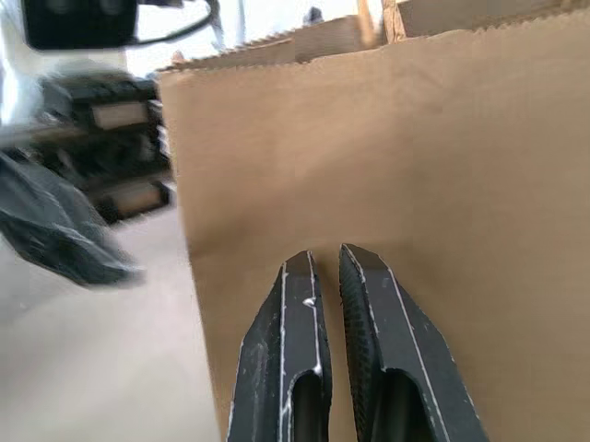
**What's the depth to pixel (67, 85)? I need it in cm.**
About 12.6 centimetres

**Nearer to camera: pixel (380, 365), or pixel (438, 30)?**
Pixel (380, 365)

**Camera-to-pixel (185, 179) range? I need it in cm.**
About 10.5 centimetres

**I'd like the distance from the camera to pixel (115, 184). I need it in cm.**
About 14.5 centimetres

**Could you check which is nearer to the camera, pixel (513, 266) or pixel (79, 111)?**
Pixel (513, 266)

